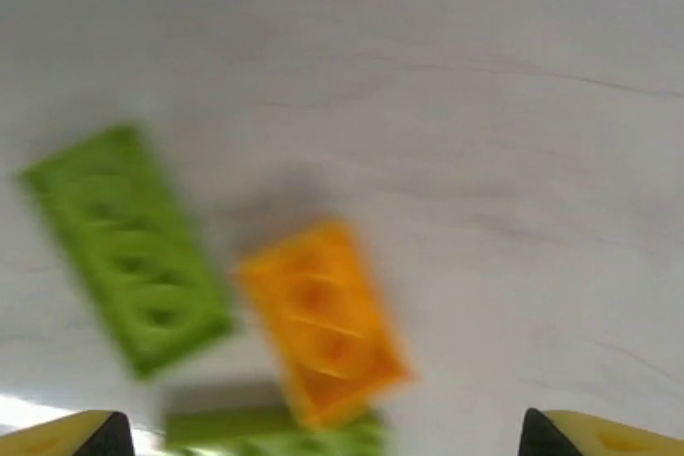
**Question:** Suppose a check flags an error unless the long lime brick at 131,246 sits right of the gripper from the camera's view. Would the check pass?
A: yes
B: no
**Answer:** B

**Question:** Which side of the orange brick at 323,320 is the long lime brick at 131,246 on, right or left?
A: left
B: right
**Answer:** A

